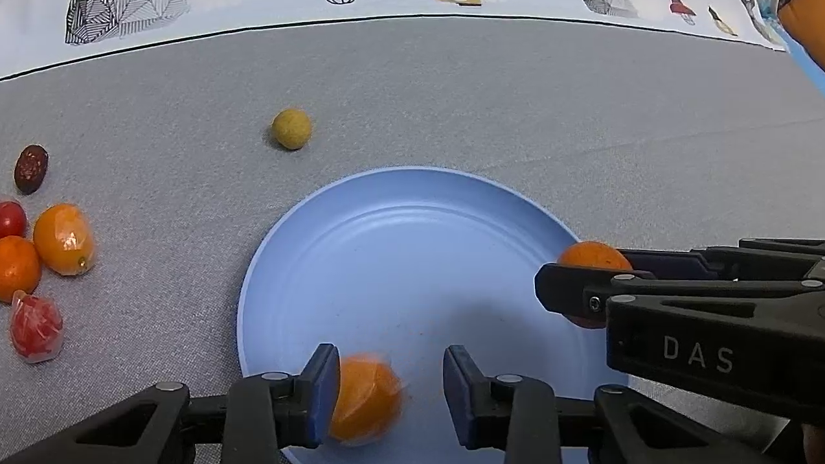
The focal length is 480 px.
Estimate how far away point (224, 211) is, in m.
0.28
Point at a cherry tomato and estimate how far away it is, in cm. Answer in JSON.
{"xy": [4, 221], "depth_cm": 20.9}
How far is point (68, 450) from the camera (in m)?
0.06
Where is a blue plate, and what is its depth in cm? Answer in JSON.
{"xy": [409, 247], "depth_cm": 27.5}
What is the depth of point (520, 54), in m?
0.45
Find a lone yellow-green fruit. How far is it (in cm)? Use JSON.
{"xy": [291, 129], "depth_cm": 30.7}
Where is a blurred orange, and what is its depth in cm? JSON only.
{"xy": [364, 400], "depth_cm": 17.2}
